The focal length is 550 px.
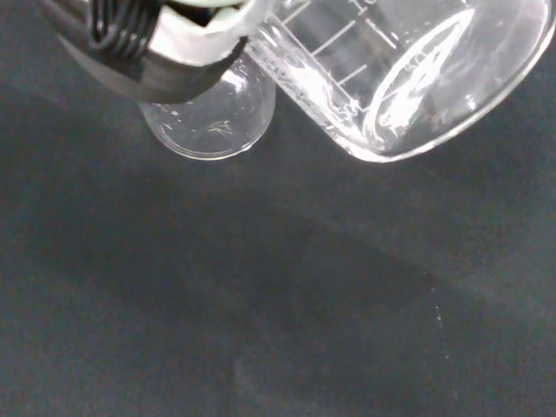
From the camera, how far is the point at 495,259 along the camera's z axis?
0.811 ft

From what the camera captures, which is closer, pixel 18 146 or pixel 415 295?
pixel 415 295

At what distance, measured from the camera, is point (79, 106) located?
271mm

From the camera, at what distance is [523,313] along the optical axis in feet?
0.783

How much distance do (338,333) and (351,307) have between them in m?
0.013

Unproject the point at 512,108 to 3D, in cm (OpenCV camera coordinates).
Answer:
(11.6, -5.0, 27.6)

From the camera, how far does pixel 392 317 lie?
0.237 metres

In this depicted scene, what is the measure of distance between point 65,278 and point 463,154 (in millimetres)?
191

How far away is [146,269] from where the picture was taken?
0.242 meters

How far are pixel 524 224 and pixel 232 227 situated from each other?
133 millimetres

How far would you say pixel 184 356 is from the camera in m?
0.229

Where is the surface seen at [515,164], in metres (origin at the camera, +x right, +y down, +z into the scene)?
(0.113, -0.021, 0.265)

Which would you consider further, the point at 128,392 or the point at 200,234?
the point at 200,234

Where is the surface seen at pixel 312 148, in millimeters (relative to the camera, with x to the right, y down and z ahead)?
(17, -29, 266)

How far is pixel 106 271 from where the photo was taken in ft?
0.792

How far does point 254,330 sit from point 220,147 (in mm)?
88

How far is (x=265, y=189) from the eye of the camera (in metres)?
0.257

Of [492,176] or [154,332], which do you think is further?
[492,176]

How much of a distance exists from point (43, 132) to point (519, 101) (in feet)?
0.764

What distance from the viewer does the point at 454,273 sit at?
0.244 meters

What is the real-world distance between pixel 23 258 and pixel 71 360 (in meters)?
0.051
